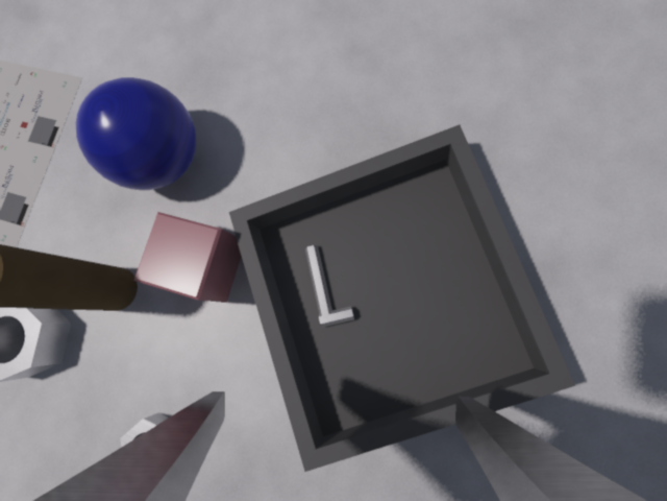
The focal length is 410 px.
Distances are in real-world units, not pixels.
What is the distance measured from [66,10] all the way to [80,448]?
272 mm

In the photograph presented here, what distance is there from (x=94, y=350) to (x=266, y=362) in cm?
9.9

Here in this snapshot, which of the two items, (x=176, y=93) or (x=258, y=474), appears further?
(x=176, y=93)

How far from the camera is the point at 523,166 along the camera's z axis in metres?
0.209

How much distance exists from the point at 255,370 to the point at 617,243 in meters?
0.190

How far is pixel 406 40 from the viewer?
23.0 centimetres

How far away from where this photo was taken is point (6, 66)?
26.7 cm

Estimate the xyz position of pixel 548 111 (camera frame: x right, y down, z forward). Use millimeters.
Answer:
(112, -73, 212)

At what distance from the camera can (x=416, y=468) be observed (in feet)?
0.631

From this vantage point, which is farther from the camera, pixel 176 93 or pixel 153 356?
pixel 176 93

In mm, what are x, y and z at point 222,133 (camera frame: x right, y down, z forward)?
(-65, -68, 237)

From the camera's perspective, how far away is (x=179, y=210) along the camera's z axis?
23.2 centimetres

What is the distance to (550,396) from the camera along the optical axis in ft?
0.621

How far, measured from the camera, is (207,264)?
188 mm

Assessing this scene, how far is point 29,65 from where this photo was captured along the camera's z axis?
0.265m

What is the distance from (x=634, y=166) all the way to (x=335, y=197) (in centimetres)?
14.9

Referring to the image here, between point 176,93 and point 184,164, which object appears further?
point 176,93
